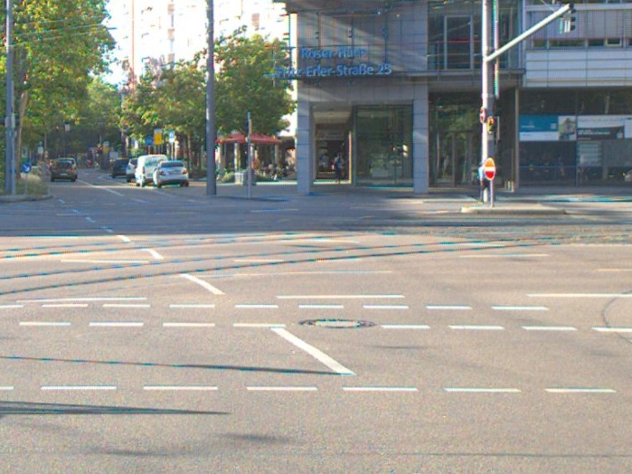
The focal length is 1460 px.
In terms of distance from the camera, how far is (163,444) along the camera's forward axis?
319 inches

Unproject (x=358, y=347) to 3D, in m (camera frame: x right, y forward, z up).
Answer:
(0.35, 12.51, -0.89)

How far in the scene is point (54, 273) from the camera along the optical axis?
20.6 metres

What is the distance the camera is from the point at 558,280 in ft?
63.2

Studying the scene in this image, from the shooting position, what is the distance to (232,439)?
831 centimetres

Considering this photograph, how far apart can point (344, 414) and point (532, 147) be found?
5593 cm

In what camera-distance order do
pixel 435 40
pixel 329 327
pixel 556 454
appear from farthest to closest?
pixel 435 40, pixel 329 327, pixel 556 454

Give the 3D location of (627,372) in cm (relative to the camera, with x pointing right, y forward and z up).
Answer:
(232, 1137, -96)

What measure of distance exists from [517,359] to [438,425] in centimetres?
322

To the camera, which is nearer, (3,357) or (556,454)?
(556,454)

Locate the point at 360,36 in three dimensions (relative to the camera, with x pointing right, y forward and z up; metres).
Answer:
(1.93, 64.14, 8.36)

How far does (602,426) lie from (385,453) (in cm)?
165

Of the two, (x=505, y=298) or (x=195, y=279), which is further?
(x=195, y=279)

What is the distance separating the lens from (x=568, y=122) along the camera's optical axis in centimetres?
6383

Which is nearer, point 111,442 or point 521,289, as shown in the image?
point 111,442

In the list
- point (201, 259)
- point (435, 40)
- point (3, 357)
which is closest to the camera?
point (3, 357)

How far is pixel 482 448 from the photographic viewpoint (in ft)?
27.0

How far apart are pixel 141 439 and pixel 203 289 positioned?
948 centimetres

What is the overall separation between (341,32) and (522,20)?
7874mm

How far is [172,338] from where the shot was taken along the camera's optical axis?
505 inches

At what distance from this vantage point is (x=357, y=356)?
11.9 m

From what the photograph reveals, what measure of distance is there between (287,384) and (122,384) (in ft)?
3.78

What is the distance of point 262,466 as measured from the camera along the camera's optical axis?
25.0 ft
